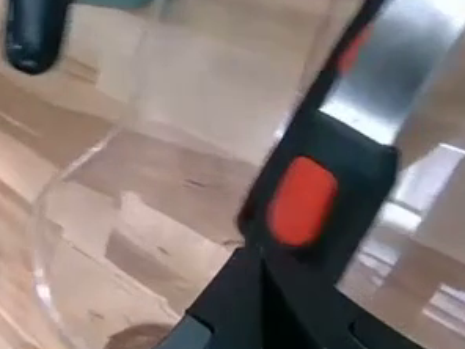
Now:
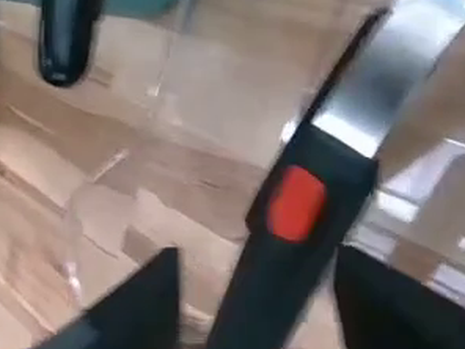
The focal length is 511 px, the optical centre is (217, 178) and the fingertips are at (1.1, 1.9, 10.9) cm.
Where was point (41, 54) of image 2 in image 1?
[9, 39]
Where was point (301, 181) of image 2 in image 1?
[309, 175]
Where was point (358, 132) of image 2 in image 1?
[372, 118]
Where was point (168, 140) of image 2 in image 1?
[151, 137]
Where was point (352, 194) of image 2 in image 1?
[369, 188]
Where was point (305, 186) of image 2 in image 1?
[313, 180]
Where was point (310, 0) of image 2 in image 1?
out of view
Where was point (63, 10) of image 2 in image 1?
out of view
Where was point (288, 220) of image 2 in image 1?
[292, 220]
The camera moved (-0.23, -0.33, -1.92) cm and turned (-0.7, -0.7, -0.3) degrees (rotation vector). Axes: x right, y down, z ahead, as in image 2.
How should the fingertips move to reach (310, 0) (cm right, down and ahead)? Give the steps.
Match in image 1: out of view, so can't triangulate
Estimated depth ~ 24.1 cm
Right of the camera = (x - centre x) * depth / focal length = (310 - 217) * 24.1 / 511 = 4.4 cm
Down from the camera = (y - centre y) * depth / focal length = (0 - 178) * 24.1 / 511 = -8.4 cm
From the fingertips = (right, down, depth) - fingertips = (4.4, -8.4, 24.1) - (1.1, 1.9, 10.9) = (3.3, -10.3, 13.2) cm
Between the fingers? no
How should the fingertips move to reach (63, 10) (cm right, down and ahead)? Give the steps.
Match in image 1: out of view, so can't triangulate
Estimated depth ~ 18.6 cm
Right of the camera = (x - centre x) * depth / focal length = (63 - 217) * 18.6 / 511 = -5.6 cm
Down from the camera = (y - centre y) * depth / focal length = (10 - 178) * 18.6 / 511 = -6.1 cm
From the fingertips = (right, down, depth) - fingertips = (-5.6, -6.1, 18.6) - (1.1, 1.9, 10.9) = (-6.7, -8.0, 7.7) cm
Between the fingers? no
